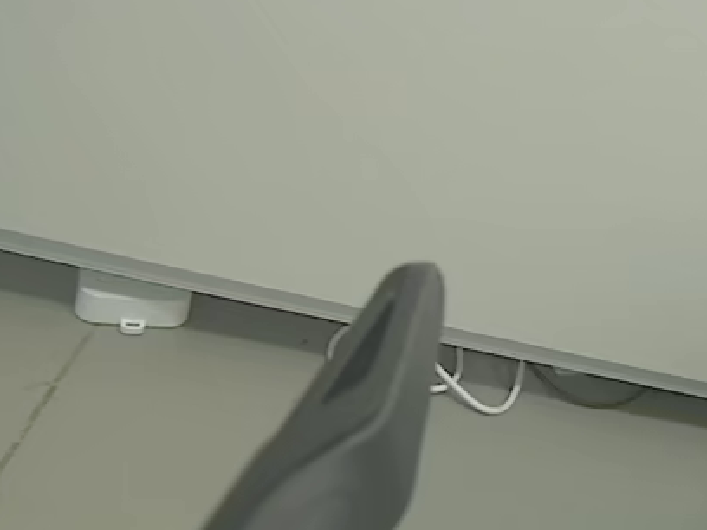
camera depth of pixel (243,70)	0.701 meters
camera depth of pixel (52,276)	0.904 meters
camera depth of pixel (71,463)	0.738 meters
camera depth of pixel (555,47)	0.653 meters
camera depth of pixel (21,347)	0.823 meters
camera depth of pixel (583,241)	0.756 meters
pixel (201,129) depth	0.737 meters
